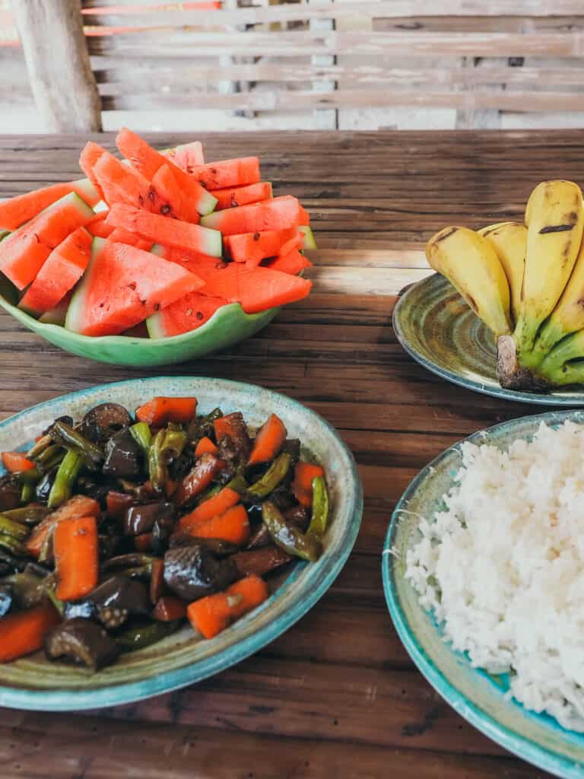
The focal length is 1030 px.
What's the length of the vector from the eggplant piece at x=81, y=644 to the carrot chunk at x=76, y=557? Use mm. 62
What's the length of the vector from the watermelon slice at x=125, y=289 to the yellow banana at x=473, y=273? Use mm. 281
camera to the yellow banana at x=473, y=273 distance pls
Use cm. 83.4
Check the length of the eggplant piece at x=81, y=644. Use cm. 4.3
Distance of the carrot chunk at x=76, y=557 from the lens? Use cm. 61.3
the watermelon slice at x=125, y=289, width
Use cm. 7.3
